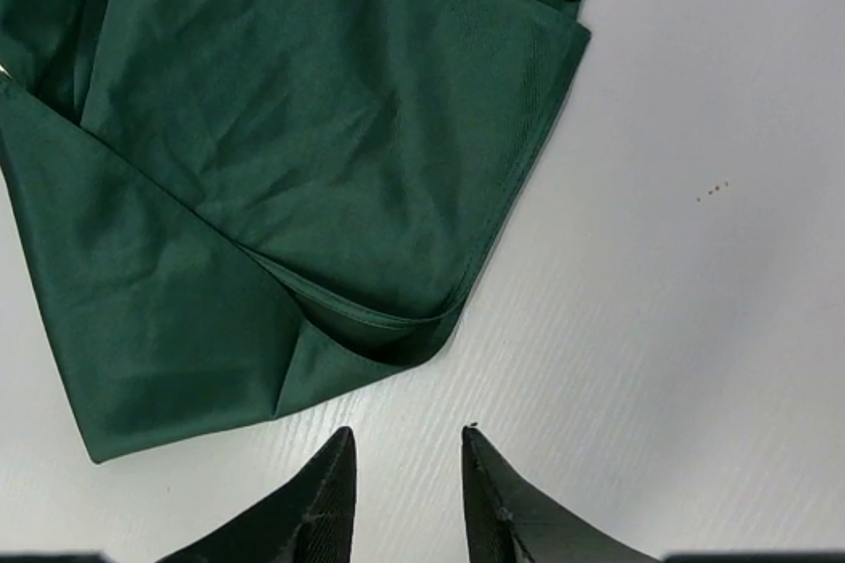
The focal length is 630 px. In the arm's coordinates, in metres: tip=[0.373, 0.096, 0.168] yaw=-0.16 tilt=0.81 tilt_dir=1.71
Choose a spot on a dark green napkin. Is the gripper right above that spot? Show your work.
Dark green napkin: pixel (265, 163)
Where the gripper would land: (507, 362)
Gap right in the image ≈ -0.123 m
Gap up in the image ≈ 0.100 m
Image right, in the arm's axes = (cos(yaw), sin(yaw)) = (cos(-0.16), sin(-0.16)) = (0.987, -0.159)
Image up, in the arm's axes = (-sin(yaw), cos(yaw)) = (0.159, 0.987)
Move = gap right · image right + gap up · image up = -0.123 · (0.987, -0.159) + 0.100 · (0.159, 0.987) = (-0.106, 0.118) m
Goal = tip + move = (0.373, 0.096) + (-0.106, 0.118) = (0.267, 0.214) m
Length of the move = √((-0.106)² + 0.118²) = 0.159 m
Lined up (within 0.02 m)? 0.159 ≥ 0.02, so no
